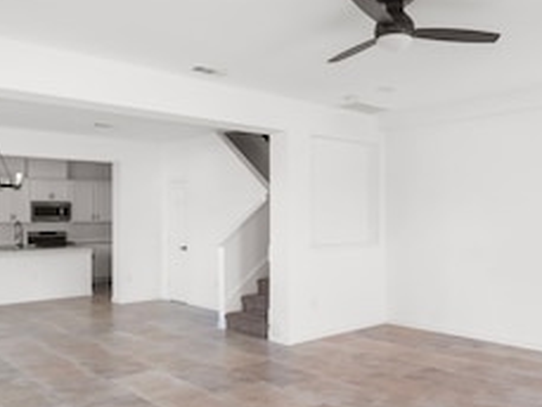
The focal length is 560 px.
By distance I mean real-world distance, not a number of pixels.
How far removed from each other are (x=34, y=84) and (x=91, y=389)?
8.22 feet

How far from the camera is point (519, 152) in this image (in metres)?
5.70

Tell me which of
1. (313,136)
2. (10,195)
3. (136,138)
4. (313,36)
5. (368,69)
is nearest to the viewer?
(313,36)

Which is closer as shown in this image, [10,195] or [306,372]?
[306,372]

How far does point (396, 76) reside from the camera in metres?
5.18

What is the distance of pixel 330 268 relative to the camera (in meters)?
6.81

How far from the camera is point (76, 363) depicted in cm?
595

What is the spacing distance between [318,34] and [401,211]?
359 centimetres

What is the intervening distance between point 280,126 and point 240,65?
4.50ft

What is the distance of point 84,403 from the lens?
15.3ft

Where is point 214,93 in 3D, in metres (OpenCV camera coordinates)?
(-0.48, -1.08, 5.72)

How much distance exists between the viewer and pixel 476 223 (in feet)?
20.2

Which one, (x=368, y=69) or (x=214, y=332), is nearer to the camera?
(x=368, y=69)

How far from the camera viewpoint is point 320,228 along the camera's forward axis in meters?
6.76

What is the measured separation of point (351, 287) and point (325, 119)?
211cm

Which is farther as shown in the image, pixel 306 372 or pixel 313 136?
pixel 313 136

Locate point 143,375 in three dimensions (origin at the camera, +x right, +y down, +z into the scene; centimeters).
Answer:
(-108, 157, 541)

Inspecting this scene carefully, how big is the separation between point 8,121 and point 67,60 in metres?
4.21

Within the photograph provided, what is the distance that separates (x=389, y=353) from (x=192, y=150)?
516 cm

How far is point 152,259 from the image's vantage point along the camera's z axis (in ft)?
33.4

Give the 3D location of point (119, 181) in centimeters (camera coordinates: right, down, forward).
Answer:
(-242, -38, 1016)

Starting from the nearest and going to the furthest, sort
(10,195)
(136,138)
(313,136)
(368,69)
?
(368,69) → (313,136) → (136,138) → (10,195)

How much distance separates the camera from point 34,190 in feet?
39.7
